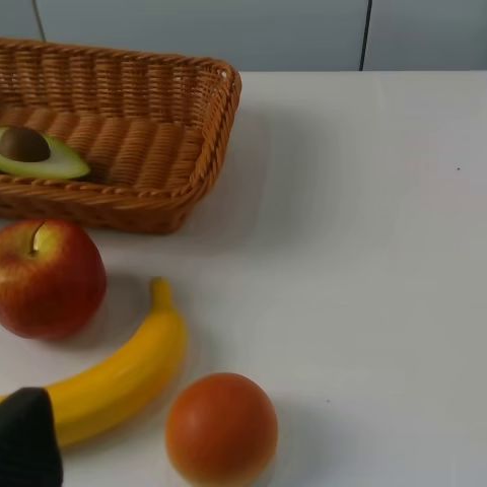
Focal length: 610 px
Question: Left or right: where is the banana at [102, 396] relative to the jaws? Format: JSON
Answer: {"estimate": "left"}

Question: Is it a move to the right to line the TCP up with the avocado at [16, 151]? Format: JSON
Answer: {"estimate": false}

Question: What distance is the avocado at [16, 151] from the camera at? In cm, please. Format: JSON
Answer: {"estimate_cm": 47.2}

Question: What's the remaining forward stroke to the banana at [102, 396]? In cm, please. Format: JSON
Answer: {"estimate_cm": 20.5}

